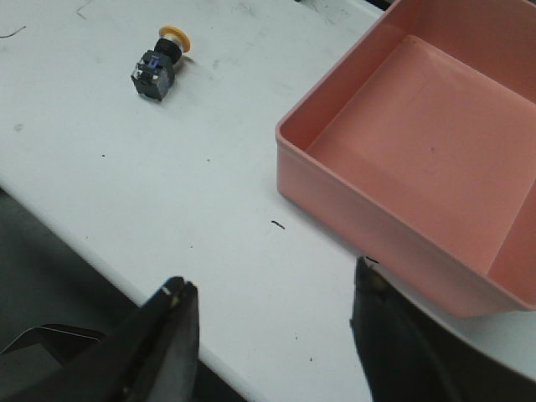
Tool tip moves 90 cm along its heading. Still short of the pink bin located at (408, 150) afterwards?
No
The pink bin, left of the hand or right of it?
right
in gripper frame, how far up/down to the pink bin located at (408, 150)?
Down by 4.7 cm
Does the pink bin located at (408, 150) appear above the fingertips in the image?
Yes
